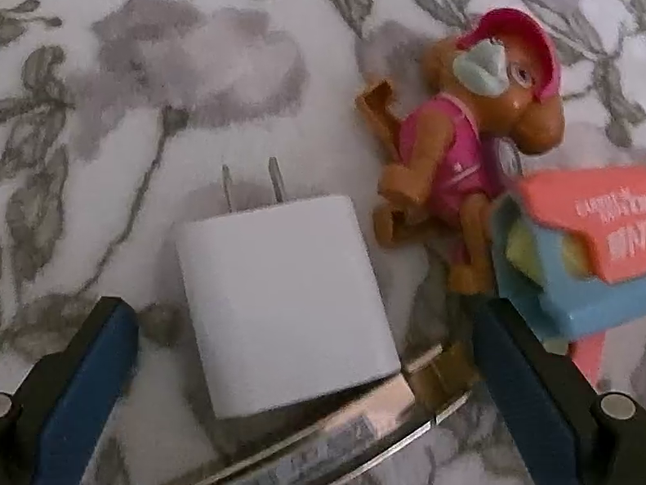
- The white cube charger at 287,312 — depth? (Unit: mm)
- 100mm
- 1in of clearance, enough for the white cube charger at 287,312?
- no
